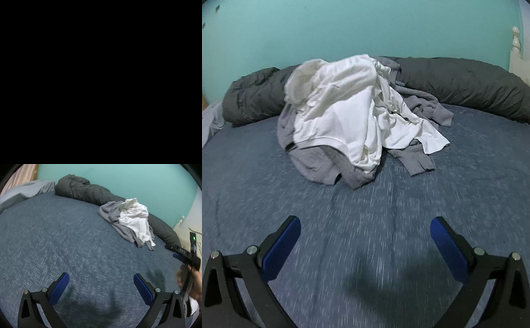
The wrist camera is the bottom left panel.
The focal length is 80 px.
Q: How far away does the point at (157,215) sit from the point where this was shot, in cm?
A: 85.8 centimeters
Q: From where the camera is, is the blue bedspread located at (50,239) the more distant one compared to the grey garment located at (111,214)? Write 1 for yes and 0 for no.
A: 0
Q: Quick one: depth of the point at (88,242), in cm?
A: 28.4 centimeters
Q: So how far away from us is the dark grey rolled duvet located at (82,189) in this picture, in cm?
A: 51.0 centimeters
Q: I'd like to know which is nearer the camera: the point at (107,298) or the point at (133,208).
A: the point at (107,298)
